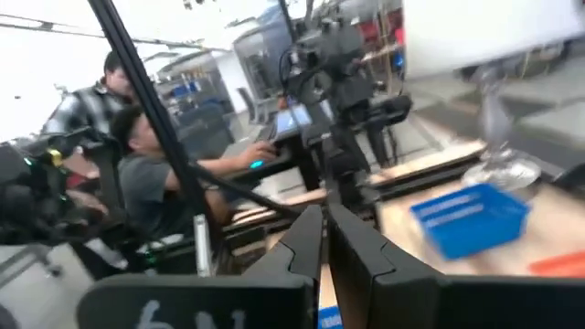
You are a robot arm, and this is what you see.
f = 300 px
(1) How far into the scene is the table at <402, 212>, counting from the camera in metres? Tell me briefly.
Solution: Roughly 0.659 m from the viewpoint.
(2) Depth check: is pixel <50, 313> in front of pixel <218, 36> from the camera's point of view?
Solution: yes
(3) Is distance camera to pixel <118, 47> smaller than 1 m?
Solution: yes
(4) Is pixel <183, 313> at less than 0.022 m from the camera?
Solution: no
(5) how far past pixel <296, 246> is pixel <526, 152>, depth-wise
Use metres. Tell me briefly.
Solution: Estimated 0.584 m.
(6) What's the z-distance of pixel <15, 272> from the camera in metres? Tell me briefly.
Solution: Roughly 2.912 m.
